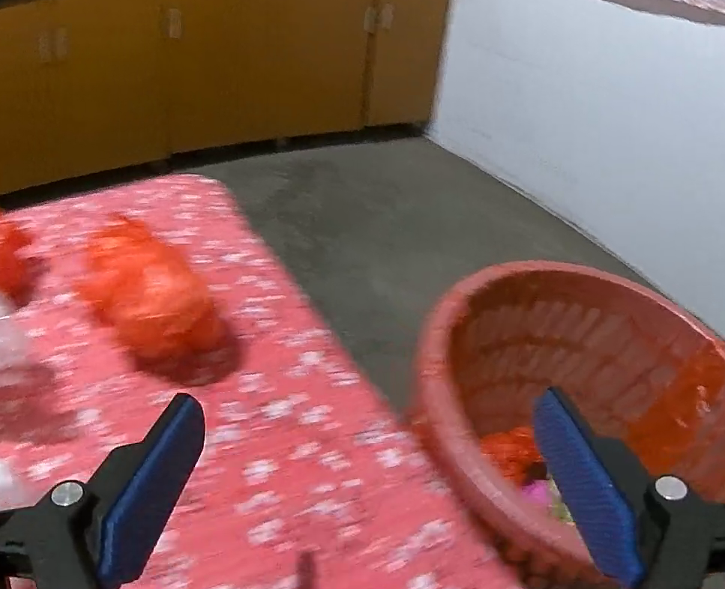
- whether point [247, 512] is farther from the viewer than point [112, 8]
- no
- Can you tell me whether point [283, 181] or point [609, 276] is closer to the camera?
- point [609, 276]
- What is the distance between the camera and point [82, 170]?
- 1.34 m
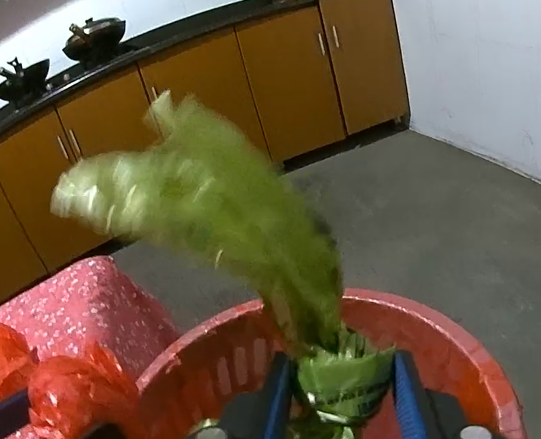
- whether point [149, 73] is farther from the viewer than point [102, 336]
- yes
- Can you tell me whether point [447, 419] or point [458, 285] is closer to the camera?
- point [447, 419]
- What is the distance between the camera and point [37, 60]?
- 1.71 m
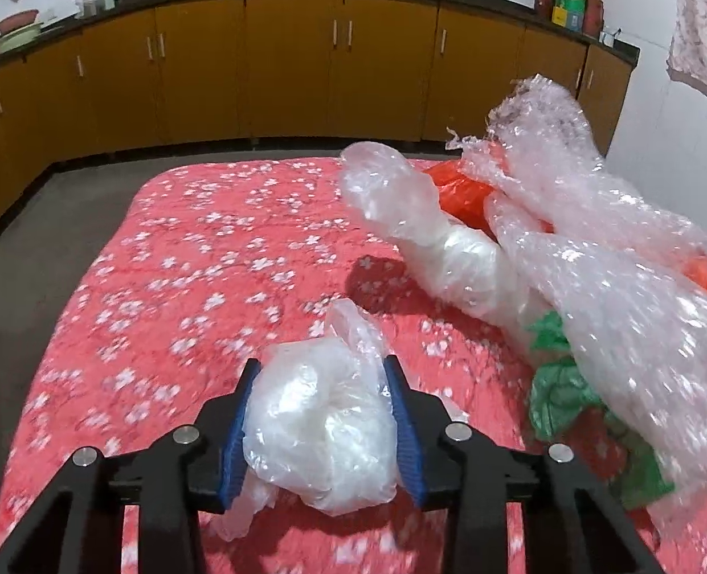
- whether point [286, 105] is farther from the viewer than point [576, 310]
- yes
- Can you tell me whether point [311, 209] or point [187, 66] is closer to the camera?
- point [311, 209]
- What is the distance between the camera and point [349, 72]?
- 1.22 m
